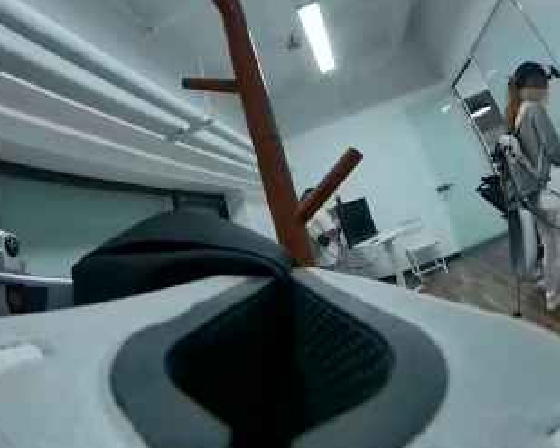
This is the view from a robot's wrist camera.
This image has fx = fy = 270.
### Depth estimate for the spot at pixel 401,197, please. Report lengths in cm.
374.3 centimeters

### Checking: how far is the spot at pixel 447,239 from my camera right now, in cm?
358.2 centimeters

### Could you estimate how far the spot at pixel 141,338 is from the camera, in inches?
2.7 inches

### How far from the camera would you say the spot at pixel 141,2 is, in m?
1.723 meters

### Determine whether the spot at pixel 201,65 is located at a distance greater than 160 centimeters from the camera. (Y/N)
Y

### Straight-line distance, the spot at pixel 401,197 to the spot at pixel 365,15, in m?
2.588 meters

